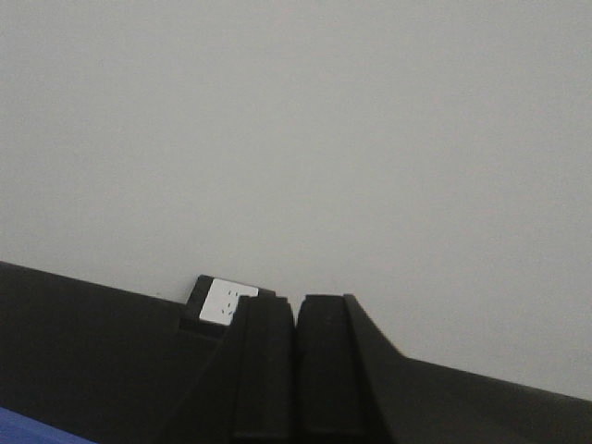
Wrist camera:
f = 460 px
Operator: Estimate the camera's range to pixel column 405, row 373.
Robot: 0.086 metres or so.
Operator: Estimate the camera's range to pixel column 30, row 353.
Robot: Depth: 0.650 metres.
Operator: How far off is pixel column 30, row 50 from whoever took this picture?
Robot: Its depth is about 0.810 metres.
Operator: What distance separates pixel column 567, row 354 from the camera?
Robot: Roughly 0.855 metres.
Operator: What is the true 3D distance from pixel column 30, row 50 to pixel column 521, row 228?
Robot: Approximately 0.919 metres.
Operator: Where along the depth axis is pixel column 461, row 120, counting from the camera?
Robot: About 0.784 metres from the camera.
